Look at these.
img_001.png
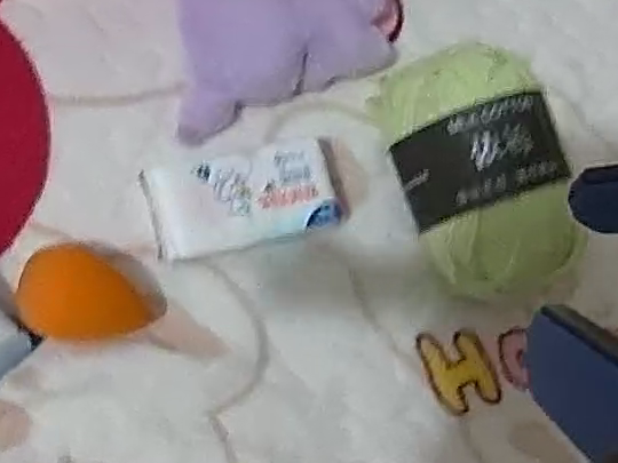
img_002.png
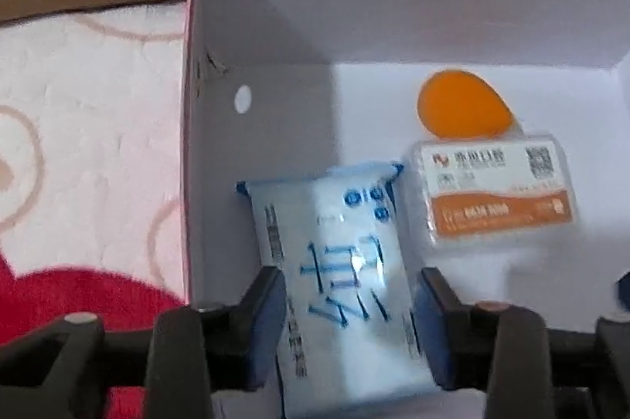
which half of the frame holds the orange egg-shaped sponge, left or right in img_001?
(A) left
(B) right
(A)
